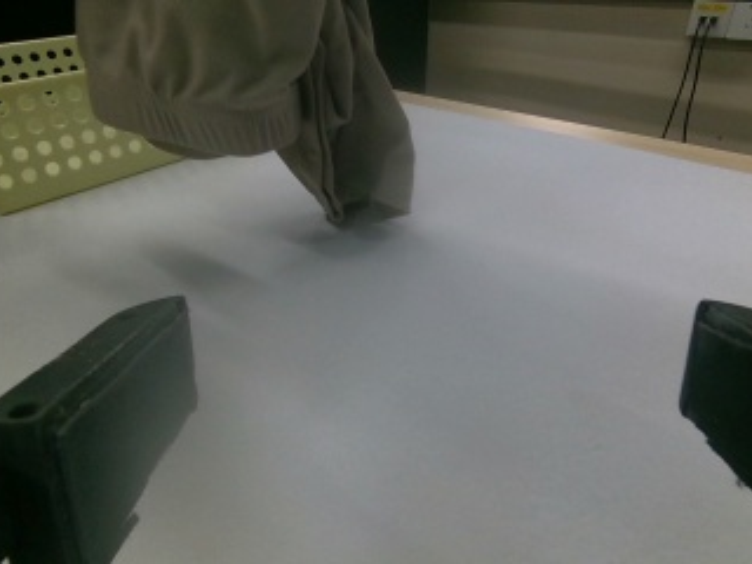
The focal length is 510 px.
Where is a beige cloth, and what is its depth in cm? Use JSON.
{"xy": [229, 76], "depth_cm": 21.3}
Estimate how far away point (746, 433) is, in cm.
7.8
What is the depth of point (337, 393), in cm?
20.6
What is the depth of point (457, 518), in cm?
16.0
